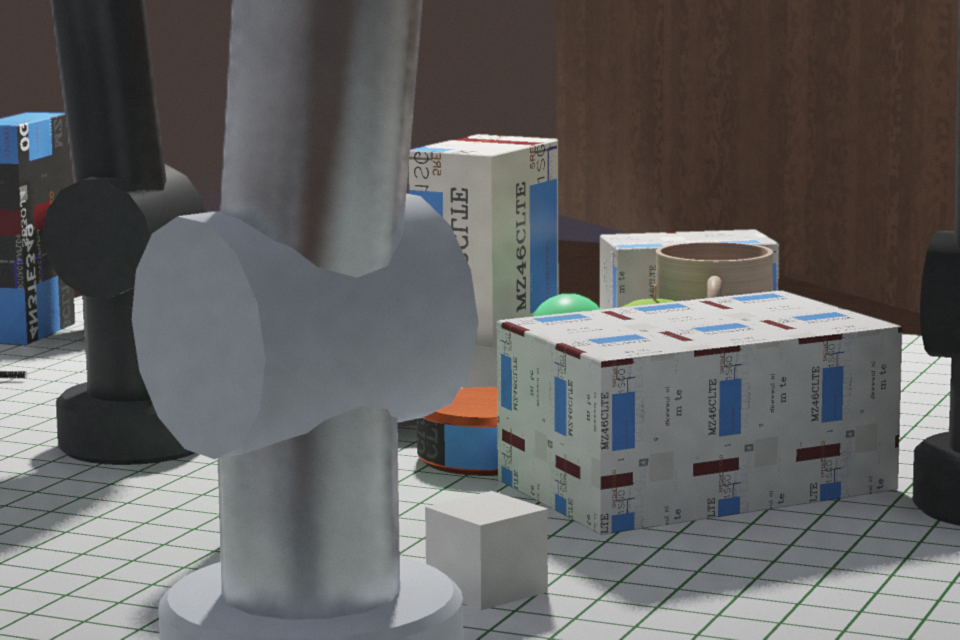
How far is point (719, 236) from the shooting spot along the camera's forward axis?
172.5cm

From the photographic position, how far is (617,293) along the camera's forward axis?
5.518ft

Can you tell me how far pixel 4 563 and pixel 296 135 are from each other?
36.2 centimetres

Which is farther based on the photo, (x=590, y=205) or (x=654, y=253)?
(x=590, y=205)

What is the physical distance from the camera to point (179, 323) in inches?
38.41

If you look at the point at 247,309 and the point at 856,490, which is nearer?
the point at 247,309

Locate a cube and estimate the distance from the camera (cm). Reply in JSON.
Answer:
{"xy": [489, 547], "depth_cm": 110.4}

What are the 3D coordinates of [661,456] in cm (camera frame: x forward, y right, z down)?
(123.4, 9.7, 7.3)

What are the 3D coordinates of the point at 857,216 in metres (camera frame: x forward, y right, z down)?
(5.433, 0.885, -0.243)

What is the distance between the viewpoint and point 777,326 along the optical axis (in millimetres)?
1291

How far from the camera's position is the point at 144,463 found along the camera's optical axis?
1.378m

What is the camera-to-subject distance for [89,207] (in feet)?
4.442

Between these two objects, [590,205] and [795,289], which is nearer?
[795,289]

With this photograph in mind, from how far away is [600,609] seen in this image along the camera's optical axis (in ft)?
3.629

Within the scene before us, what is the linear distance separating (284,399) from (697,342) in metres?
0.366

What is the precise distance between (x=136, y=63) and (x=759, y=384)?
41.2 cm

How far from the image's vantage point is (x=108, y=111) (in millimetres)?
1354

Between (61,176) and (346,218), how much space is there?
0.851m
